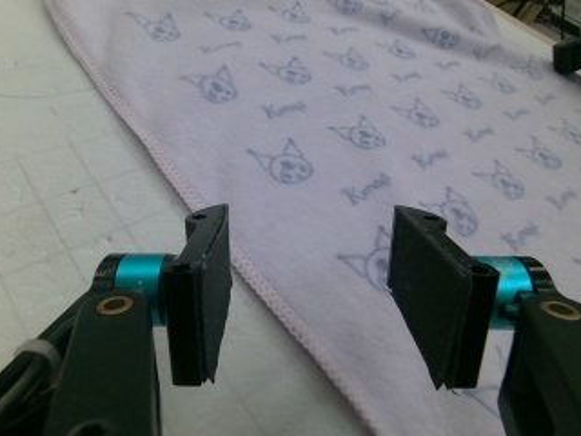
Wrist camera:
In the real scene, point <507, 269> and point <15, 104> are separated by 19 cm, point to point.
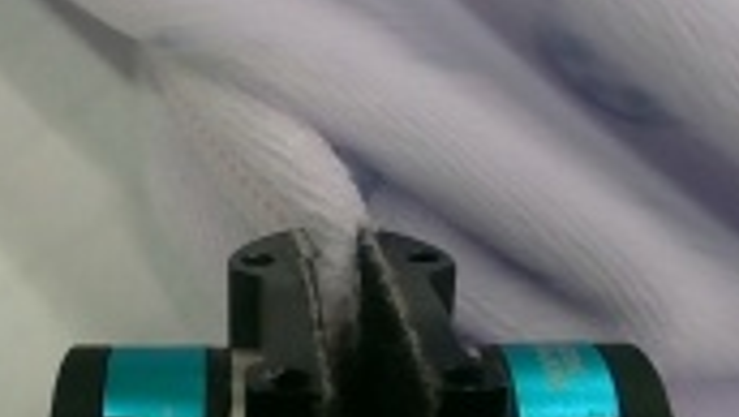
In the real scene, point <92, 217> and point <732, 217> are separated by 8 cm, point to point.
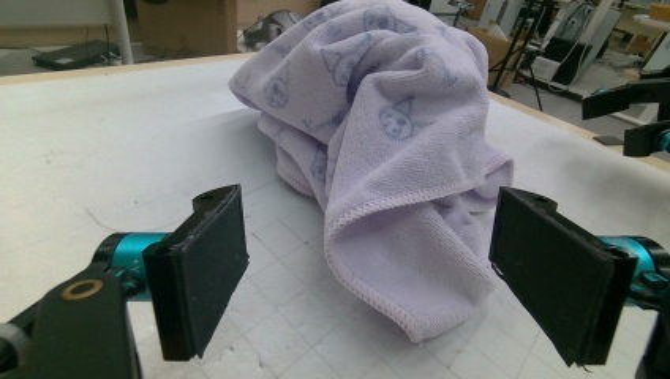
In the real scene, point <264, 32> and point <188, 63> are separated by 216 cm, point to point.
